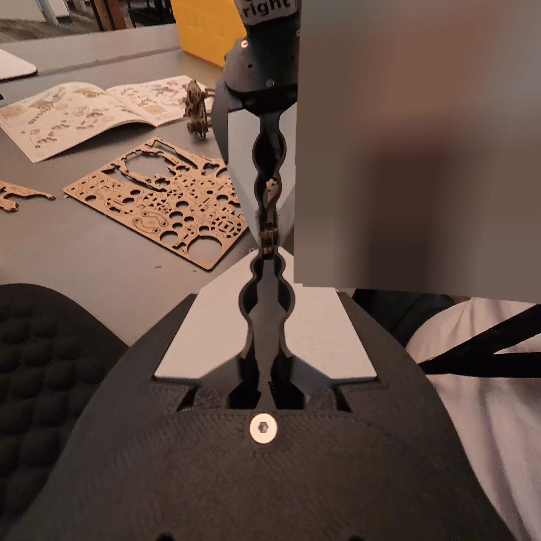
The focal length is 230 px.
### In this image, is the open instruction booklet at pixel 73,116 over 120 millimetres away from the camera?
Yes

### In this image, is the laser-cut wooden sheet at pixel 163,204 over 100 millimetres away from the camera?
Yes

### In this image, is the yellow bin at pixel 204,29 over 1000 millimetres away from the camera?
No

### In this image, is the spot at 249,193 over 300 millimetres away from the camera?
No

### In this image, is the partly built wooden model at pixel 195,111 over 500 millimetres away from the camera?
No

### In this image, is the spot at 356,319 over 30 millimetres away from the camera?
Yes

